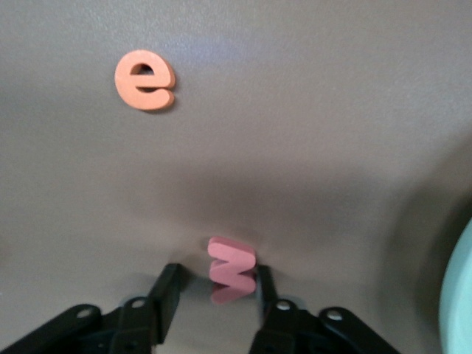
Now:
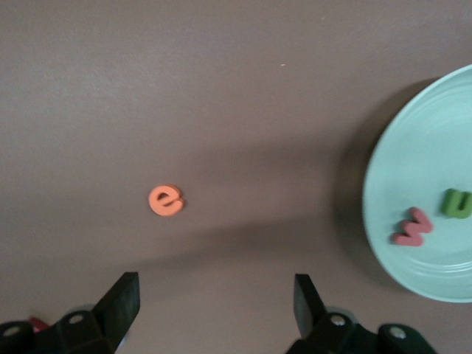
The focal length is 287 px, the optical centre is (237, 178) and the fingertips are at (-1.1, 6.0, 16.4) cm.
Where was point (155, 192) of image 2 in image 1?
[134, 59]
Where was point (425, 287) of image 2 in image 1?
out of view
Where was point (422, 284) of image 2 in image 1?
out of view
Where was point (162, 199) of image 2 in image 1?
[140, 77]
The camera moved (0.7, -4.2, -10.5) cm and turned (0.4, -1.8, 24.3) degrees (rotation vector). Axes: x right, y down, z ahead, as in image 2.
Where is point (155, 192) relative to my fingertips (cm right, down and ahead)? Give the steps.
Match in image 1: (134, 59)
Lens distortion: small
With the camera's turn undone = (134, 59) rotated by (-0.4, 1.8, -24.3) degrees = (105, 113)
Parallax in y = 113 - 192 = -79 px
Pixels from centre = 113 - 178 = -65 px
Depth = (focal length * move down - pixels from centre * move ahead) / parallax = (287 * (-4.2) - (-65) * (-10.5)) / (-79) = (-1205.4 - 682.5) / (-79) = -1887.9 / (-79) = 23.9 cm
Right of the camera = (x - centre x) * depth / focal length = (155 - 237) * 23.9 / 287 = -6.8 cm
Down from the camera = (y - centre y) * depth / focal length = (192 - 178) * 23.9 / 287 = 1.2 cm
Offset = (right, down, depth) - fingertips = (-6.8, 1.2, 23.9) - (-1.1, 6.0, 16.4) = (-5.7, -4.8, 7.5) cm
If I closed now, would that point be between the fingertips? no
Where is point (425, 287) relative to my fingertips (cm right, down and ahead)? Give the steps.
Match in image 1: out of view, so can't triangulate
Estimated depth: about 24.8 cm
Right of the camera: about 16.4 cm
Down from the camera: about 9.6 cm
Offset = (right, down, depth) - fingertips = (16.4, 9.6, 24.8) - (-1.1, 6.0, 16.4) = (17.5, 3.6, 8.4) cm
If I closed now, would that point be between the fingertips? no
